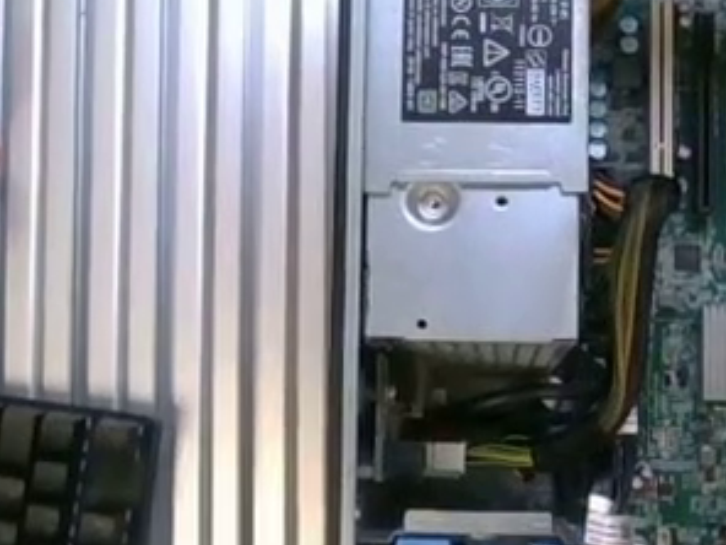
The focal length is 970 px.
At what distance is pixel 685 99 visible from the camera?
0.419 m

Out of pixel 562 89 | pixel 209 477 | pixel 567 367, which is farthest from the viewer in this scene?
pixel 209 477

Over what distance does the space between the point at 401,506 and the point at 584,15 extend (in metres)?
0.161

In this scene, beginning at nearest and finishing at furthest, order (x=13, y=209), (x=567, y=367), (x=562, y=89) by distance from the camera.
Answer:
(x=562, y=89) < (x=567, y=367) < (x=13, y=209)

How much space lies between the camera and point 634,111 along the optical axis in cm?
42.0

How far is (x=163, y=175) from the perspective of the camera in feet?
1.553

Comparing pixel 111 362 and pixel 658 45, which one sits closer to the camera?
pixel 658 45

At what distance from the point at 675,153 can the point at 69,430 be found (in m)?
0.286

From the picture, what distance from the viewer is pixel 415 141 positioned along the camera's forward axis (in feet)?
0.936

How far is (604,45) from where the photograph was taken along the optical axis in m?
0.425

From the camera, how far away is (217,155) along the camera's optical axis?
472mm

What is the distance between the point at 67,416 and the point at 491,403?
0.194 metres

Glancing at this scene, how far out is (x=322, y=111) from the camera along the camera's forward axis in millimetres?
467

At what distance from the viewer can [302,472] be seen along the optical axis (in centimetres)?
44.2

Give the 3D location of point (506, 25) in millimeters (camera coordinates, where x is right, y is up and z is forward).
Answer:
(42, 71, 288)

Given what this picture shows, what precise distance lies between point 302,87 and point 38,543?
23.5 cm

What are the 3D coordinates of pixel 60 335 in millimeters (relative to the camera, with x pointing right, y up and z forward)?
(-138, -30, 466)

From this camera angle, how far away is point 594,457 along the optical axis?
0.356m

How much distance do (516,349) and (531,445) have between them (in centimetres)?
6.2

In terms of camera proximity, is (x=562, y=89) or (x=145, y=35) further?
(x=145, y=35)

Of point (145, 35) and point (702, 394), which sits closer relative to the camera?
point (702, 394)

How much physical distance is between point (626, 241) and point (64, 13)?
298 mm

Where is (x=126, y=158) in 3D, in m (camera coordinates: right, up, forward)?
(-0.108, 0.051, 0.477)
